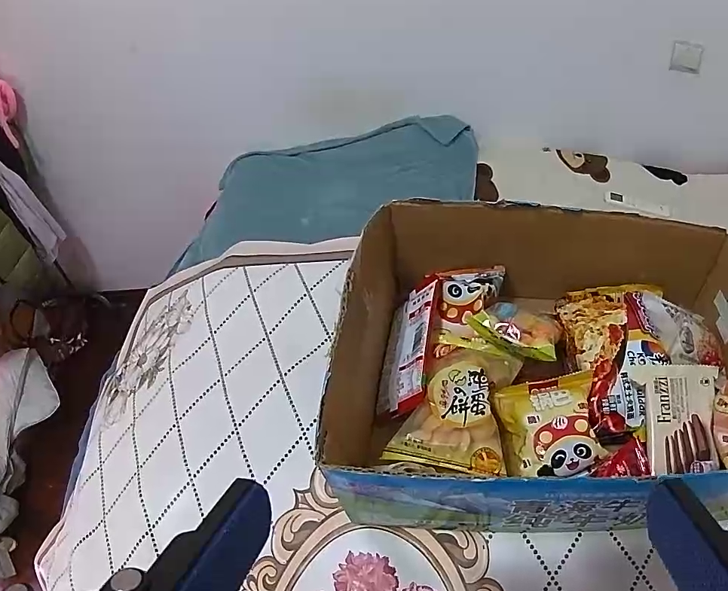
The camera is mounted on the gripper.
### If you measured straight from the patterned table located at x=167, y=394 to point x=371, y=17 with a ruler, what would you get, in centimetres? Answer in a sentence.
Measured point to point, the patterned table located at x=167, y=394 and point x=371, y=17 are 89.2cm apart.

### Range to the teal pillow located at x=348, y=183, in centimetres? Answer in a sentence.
The z-distance from the camera to the teal pillow located at x=348, y=183 is 109.8cm.

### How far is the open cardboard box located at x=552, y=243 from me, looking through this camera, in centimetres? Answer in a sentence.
The open cardboard box located at x=552, y=243 is at a depth of 37.9cm.

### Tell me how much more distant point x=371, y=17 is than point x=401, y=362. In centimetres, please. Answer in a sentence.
With point x=401, y=362 set to zero depth, point x=371, y=17 sits at 56.1cm.

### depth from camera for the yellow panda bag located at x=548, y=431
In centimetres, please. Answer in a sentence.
The yellow panda bag located at x=548, y=431 has a depth from the camera of 28.5cm.

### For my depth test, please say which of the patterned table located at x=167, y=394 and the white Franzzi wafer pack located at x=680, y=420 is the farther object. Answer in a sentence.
Comparing how far the patterned table located at x=167, y=394 and the white Franzzi wafer pack located at x=680, y=420 are from the camera, the farther is the patterned table.

